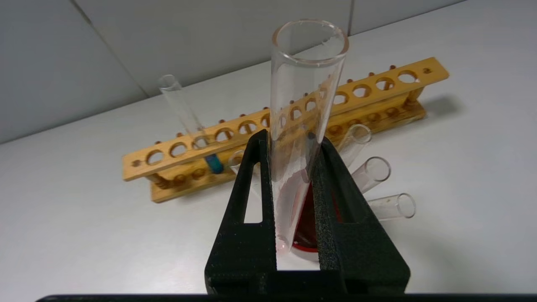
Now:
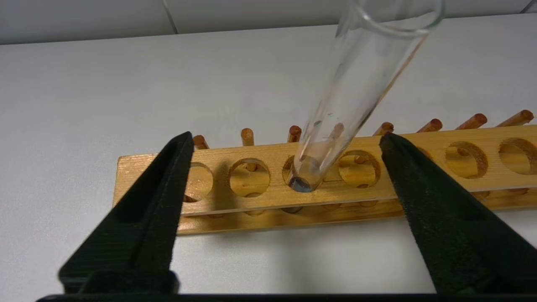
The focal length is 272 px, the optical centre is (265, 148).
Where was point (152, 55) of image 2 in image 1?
[135, 113]
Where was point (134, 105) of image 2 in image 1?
[129, 142]
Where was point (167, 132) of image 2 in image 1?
hidden
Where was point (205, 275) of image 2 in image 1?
[179, 217]
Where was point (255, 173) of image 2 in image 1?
[197, 159]
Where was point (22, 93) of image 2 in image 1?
[65, 152]
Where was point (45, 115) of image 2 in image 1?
[80, 160]
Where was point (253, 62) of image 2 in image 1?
[193, 102]
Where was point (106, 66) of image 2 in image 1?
[110, 125]
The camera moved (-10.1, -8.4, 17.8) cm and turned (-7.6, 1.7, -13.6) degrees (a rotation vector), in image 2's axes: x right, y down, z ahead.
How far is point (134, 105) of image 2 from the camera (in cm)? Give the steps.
In image 1: (129, 142)
Lens distortion: small
With the camera's turn undone = (129, 142) rotated by (7.6, -1.7, 13.6) degrees = (126, 71)
Shift in y = 71 - 105 = -34 px
Pixels from centre = 71 - 148 = -77 px
Depth = (focal length × move down - pixels from centre × move ahead) / shift = (272 × (-8.4) - (-77) × 17.8) / (-34) = (-2284.8 - (-1370.6)) / (-34) = -914.2 / (-34) = 26.9 cm
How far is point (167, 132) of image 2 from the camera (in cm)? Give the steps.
In image 1: hidden, so can't triangulate
Estimated depth ≈ 25.9 cm
